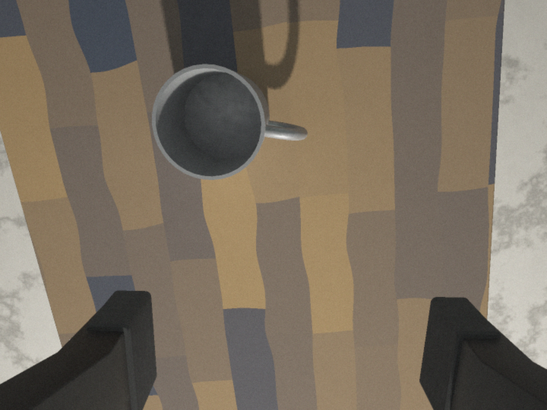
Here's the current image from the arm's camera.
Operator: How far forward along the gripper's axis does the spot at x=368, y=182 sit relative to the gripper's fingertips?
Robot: 31.6 centimetres
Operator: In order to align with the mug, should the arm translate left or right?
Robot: Left
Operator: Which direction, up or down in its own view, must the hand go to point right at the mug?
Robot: Up
